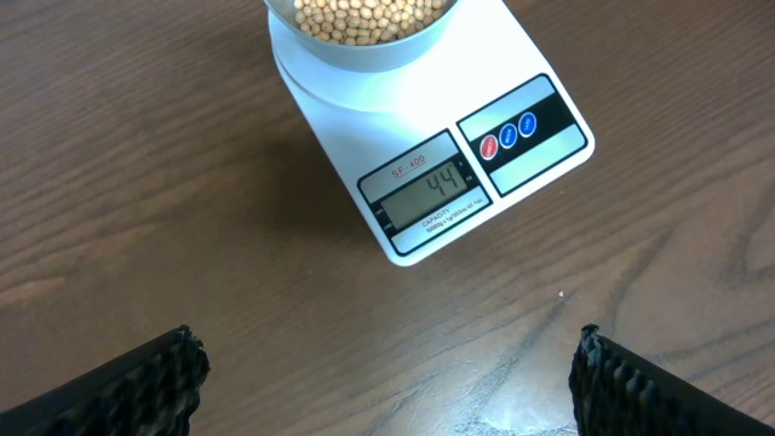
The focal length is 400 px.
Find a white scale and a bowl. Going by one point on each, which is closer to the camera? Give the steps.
White scale: at (451, 132), depth ≈ 24.6 cm
Bowl: at (385, 56), depth ≈ 20.5 cm
Comparison: 20.5 < 24.6
Answer: bowl
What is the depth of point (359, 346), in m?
0.248
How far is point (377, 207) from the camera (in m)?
0.242
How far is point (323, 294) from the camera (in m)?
0.254
